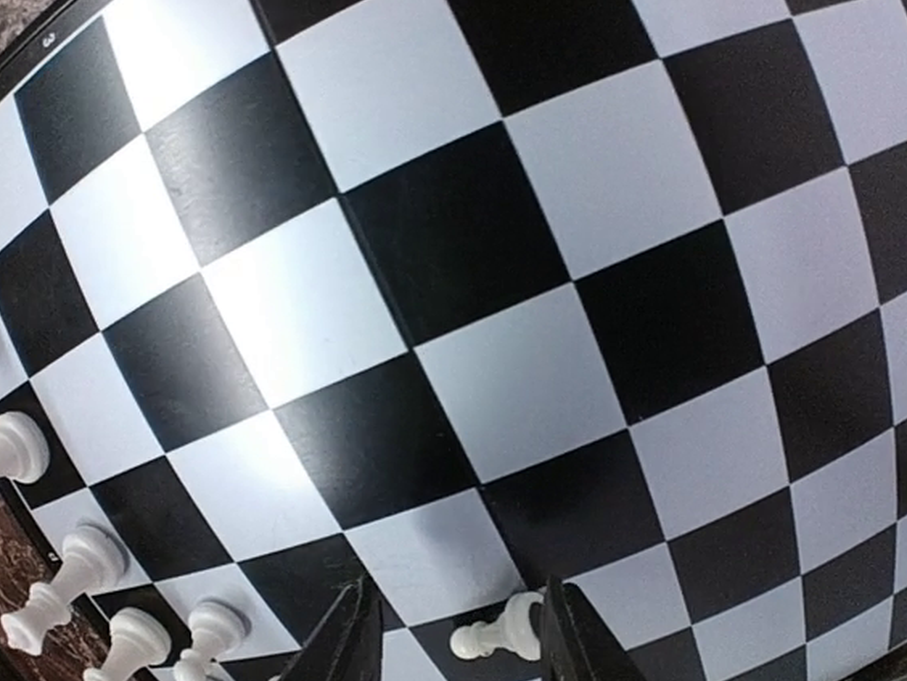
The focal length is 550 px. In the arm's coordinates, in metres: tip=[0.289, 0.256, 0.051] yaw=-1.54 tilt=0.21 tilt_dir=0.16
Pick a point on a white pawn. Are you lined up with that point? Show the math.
White pawn: at (497, 633)
Going straight down, the gripper lands at: (464, 547)
Error right in the picture ≈ 0.008 m
Error up in the picture ≈ -0.024 m
Picture right, in the arm's axes = (cos(yaw), sin(yaw)) = (cos(-1.54), sin(-1.54)) = (0.031, -1.000)
Picture up, in the arm's axes = (-sin(yaw), cos(yaw)) = (1.000, 0.031)
Move = error right · picture right + error up · picture up = 0.008 · (0.031, -1.000) + (-0.024) · (1.000, 0.031) = (-0.024, -0.009) m
Target = tip + move = (0.289, 0.256) + (-0.024, -0.009) = (0.265, 0.247) m
Length of the move = √((-0.024)² + (-0.009)²) = 0.026 m
Lined up (within 0.02 m)? 0.026 ≥ 0.02, so no
